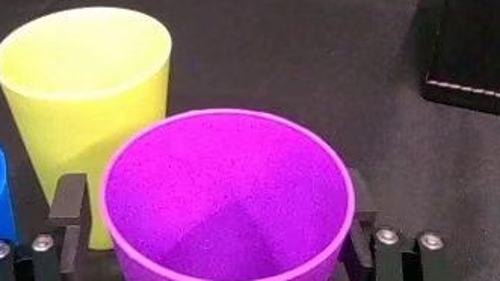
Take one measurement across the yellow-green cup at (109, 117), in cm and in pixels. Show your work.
Real size ≈ 5.3 cm
Edge pixels: (27, 151), (165, 95)
Size in pixels = √((165 - 27)² + (151 - 95)²) = 149 px
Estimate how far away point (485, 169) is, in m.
0.265
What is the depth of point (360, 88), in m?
0.324
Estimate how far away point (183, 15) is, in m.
0.406
